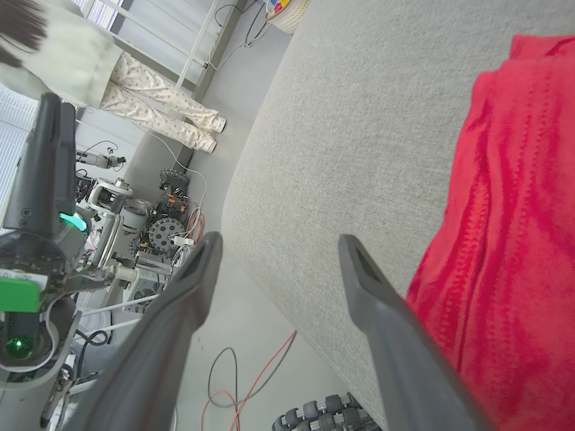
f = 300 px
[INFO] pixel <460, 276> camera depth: 127 mm.
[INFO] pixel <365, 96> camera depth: 259 mm.
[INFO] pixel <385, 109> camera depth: 234 mm.
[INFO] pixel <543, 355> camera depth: 109 mm.
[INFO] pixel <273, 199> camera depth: 352 mm.
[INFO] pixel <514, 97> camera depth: 125 mm.
